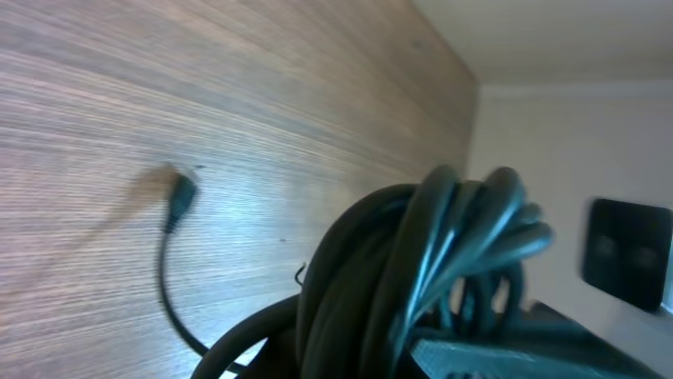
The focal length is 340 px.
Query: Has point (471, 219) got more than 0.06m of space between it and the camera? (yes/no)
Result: yes
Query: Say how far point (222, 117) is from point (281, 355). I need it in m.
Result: around 0.263m
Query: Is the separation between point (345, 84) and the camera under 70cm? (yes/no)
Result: yes
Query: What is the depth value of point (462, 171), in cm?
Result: around 79.0cm
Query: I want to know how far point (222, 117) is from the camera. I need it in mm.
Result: around 291mm
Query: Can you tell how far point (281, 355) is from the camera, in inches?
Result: around 2.4in
